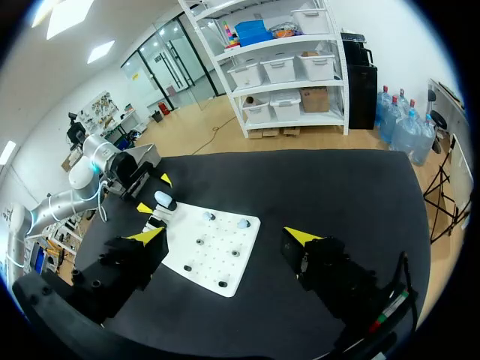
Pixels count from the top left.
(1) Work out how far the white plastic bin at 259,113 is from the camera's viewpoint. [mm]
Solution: Approx. 1542mm
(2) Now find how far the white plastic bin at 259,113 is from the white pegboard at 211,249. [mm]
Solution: Approx. 1520mm
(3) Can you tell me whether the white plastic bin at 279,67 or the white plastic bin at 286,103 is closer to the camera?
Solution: The white plastic bin at 279,67
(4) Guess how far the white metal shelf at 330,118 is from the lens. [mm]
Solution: Approx. 1295mm
